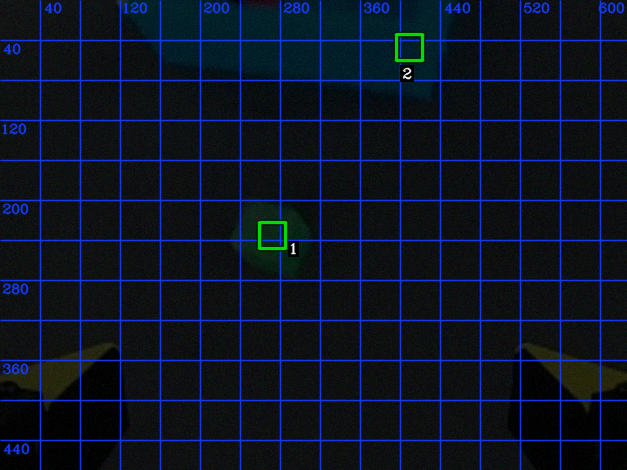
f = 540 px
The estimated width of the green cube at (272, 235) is 0.042 m.
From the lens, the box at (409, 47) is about 0.294 m away.
